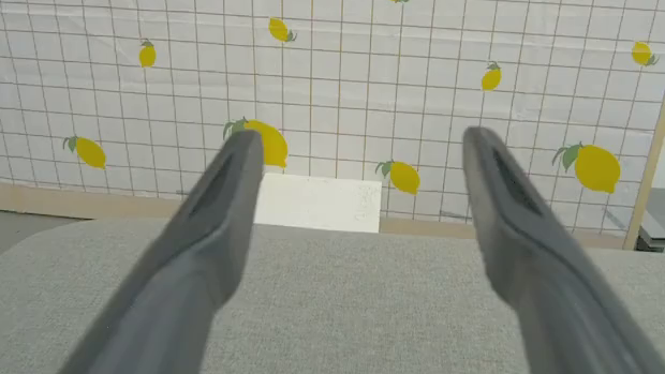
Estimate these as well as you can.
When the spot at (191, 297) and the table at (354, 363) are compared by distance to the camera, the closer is the spot at (191, 297).
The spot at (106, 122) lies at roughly 98 centimetres from the camera.
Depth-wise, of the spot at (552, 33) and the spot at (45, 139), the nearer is the spot at (552, 33).
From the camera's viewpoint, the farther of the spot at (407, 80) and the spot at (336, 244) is the spot at (407, 80).
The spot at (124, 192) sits 105 centimetres from the camera.
